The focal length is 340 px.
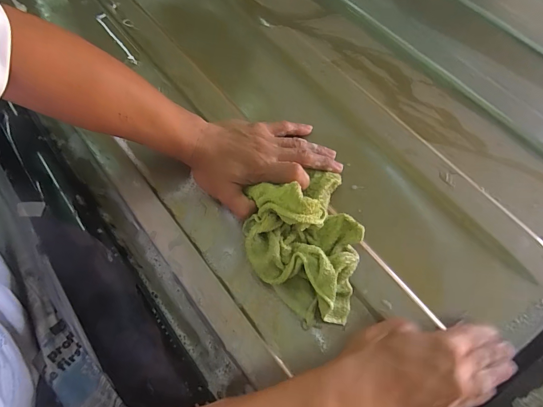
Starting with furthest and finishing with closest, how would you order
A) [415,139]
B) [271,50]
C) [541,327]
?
1. [271,50]
2. [415,139]
3. [541,327]

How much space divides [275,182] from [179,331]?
19.1 centimetres

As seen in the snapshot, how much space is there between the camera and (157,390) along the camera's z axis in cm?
33.2

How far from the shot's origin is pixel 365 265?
0.376m

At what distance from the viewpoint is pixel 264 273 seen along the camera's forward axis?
1.154 ft

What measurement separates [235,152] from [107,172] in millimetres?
172

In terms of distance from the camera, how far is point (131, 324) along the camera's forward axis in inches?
14.32

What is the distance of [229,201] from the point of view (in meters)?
0.383

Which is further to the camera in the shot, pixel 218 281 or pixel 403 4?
pixel 403 4

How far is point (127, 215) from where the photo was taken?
1.334 ft

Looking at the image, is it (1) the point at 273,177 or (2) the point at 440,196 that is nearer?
(1) the point at 273,177

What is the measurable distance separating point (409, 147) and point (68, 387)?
1.581 ft

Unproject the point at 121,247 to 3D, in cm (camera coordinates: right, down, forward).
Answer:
(-18.1, 5.3, 39.6)

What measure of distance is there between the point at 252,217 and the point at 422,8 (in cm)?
50.4

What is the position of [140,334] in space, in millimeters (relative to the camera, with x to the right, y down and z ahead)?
(-142, 141, 356)

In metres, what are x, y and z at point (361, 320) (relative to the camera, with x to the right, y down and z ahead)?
(0.091, 0.121, 0.361)

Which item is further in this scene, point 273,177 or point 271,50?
point 271,50

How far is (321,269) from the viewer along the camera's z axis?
34.0 centimetres

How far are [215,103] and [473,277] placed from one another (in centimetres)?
37.1

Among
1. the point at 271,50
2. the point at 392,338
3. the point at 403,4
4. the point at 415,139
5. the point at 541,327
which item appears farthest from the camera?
the point at 403,4

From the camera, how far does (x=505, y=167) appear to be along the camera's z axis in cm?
44.8

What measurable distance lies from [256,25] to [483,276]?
45.0cm

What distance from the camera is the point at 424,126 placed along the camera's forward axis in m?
0.461
